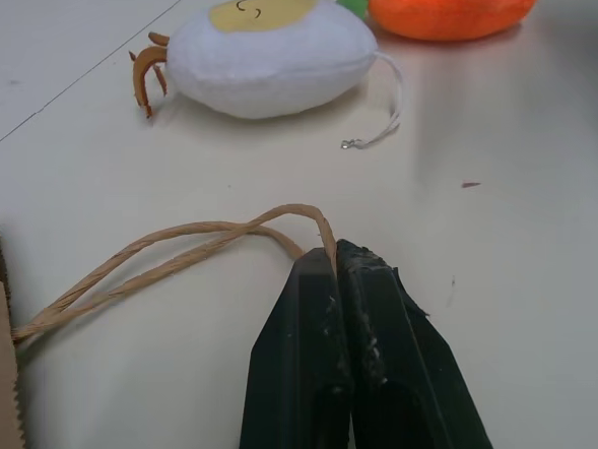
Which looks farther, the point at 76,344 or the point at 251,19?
the point at 251,19

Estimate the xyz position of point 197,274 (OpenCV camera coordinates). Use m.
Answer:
(-0.032, 0.016, 0.127)

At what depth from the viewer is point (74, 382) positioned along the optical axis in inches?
4.21

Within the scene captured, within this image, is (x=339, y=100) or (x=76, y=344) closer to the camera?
(x=76, y=344)

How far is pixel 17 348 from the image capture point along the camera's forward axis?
115 millimetres

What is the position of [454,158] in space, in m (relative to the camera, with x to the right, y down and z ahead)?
(0.062, -0.026, 0.159)

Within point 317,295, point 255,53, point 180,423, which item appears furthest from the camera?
point 255,53

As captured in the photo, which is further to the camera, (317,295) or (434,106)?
(434,106)

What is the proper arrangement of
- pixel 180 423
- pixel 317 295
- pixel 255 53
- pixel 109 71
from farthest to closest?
pixel 109 71 > pixel 255 53 > pixel 180 423 > pixel 317 295

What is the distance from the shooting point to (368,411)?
0.06 meters

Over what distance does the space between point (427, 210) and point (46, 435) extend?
0.13 metres

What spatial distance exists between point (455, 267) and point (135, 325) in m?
0.10

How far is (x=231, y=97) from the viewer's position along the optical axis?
16.5 cm

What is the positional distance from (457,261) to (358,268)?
6.0 centimetres

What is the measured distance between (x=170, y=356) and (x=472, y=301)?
8.6 centimetres

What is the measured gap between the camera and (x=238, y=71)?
15.9 cm

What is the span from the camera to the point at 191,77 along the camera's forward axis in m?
0.17

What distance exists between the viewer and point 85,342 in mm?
115

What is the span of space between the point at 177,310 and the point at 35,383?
0.04 meters

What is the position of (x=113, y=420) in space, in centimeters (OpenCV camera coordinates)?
(-4.6, 4.9, 10.0)

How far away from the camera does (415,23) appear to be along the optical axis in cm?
20.8

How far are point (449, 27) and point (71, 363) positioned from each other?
0.22 metres

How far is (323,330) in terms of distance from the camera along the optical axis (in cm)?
6.4
